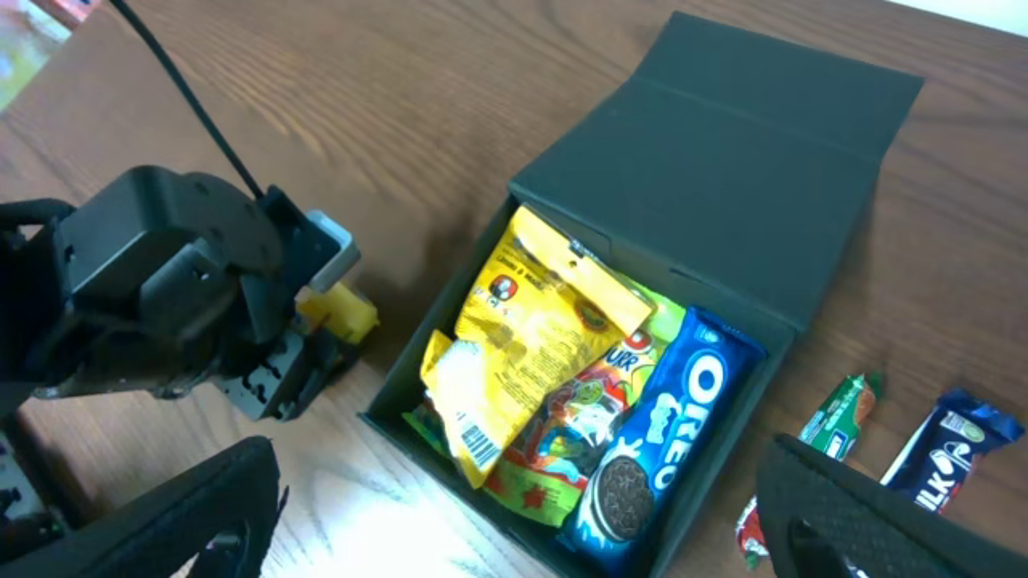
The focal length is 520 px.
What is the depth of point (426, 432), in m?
0.357
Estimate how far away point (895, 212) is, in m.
0.358
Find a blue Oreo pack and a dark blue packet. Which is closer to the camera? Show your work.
Blue Oreo pack: pixel (712, 354), depth ≈ 32.1 cm
Dark blue packet: pixel (966, 427), depth ≈ 29.1 cm
Comparison: 29.1 < 32.1
Closer: dark blue packet
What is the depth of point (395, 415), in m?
0.356
